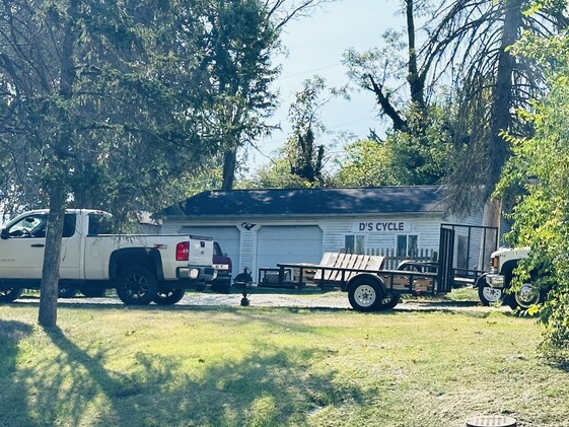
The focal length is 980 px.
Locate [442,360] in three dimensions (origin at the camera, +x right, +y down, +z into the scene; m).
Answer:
(2.10, 1.96, 13.04)

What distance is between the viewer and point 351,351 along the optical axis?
13764 mm

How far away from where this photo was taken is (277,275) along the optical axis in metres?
22.4

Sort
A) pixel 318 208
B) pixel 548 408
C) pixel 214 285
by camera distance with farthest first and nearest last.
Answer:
pixel 318 208
pixel 214 285
pixel 548 408

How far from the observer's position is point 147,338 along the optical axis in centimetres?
1526

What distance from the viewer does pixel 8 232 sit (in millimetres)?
21250

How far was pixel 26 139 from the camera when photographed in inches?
629

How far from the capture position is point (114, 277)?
20.8m

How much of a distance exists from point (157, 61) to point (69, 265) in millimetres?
6559

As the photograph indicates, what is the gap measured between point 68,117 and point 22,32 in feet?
9.88

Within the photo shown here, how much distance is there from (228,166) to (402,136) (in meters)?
8.31

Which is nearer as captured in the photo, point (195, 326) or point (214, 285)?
point (195, 326)

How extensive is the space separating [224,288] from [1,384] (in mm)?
14188

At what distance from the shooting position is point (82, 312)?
18285 millimetres

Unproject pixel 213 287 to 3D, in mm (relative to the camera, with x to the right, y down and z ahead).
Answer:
(-2008, 2095, 27827)

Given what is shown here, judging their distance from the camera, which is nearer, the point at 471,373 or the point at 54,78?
the point at 471,373

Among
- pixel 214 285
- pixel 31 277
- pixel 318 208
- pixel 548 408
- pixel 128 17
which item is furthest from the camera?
pixel 318 208

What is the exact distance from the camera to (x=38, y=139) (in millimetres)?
15097

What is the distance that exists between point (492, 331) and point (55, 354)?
663 cm

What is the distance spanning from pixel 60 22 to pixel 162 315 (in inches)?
213

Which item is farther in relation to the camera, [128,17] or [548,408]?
[128,17]

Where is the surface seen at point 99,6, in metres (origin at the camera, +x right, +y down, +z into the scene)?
(-2.91, -3.26, 15.56)

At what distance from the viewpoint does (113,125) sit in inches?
591
